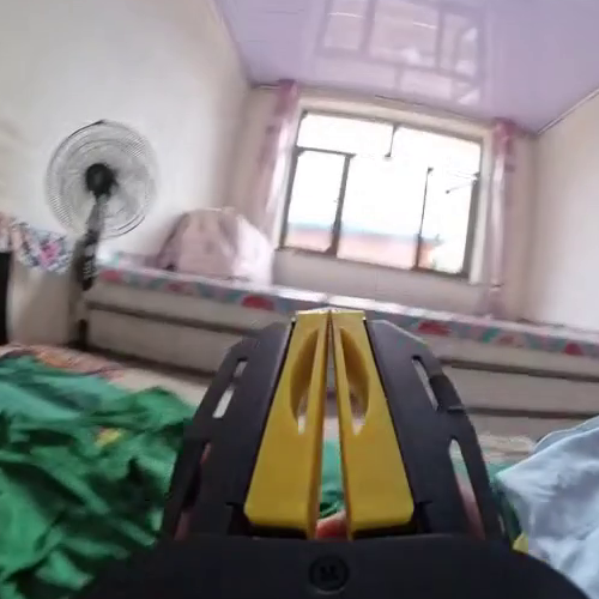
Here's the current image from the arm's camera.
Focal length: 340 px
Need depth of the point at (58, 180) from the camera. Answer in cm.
152.1 centimetres
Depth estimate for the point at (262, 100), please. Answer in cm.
447.2 centimetres
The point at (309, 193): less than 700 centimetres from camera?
yes
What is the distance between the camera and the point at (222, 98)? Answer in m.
3.829 metres
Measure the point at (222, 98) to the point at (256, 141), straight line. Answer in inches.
30.9 inches
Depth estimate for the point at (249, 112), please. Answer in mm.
4473 millimetres
